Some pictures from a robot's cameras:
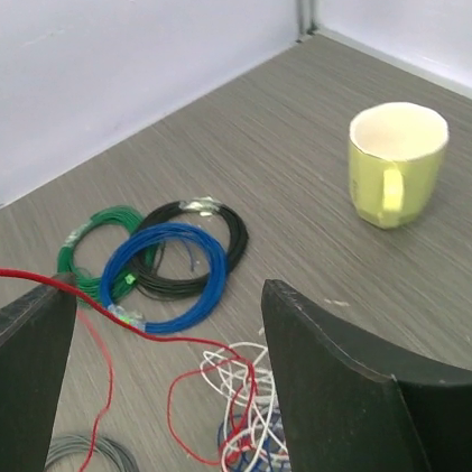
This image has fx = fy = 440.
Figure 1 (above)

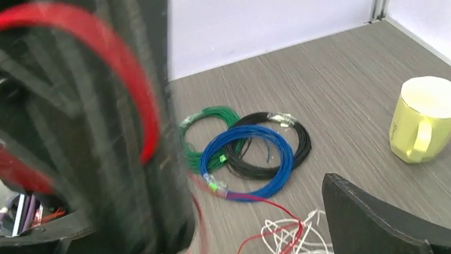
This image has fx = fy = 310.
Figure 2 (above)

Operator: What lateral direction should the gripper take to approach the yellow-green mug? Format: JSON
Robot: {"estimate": "right"}
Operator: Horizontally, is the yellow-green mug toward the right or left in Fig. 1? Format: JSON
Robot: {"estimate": "right"}
